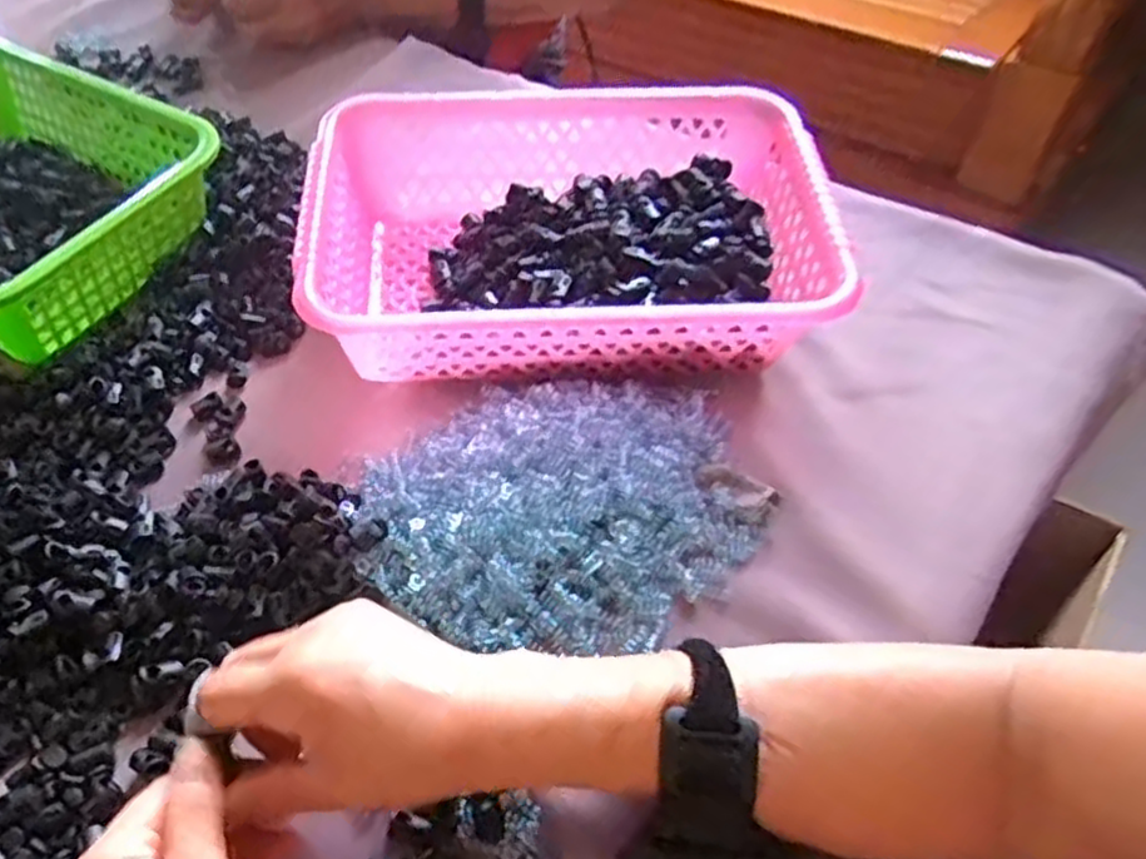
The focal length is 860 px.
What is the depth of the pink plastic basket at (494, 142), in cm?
53.8
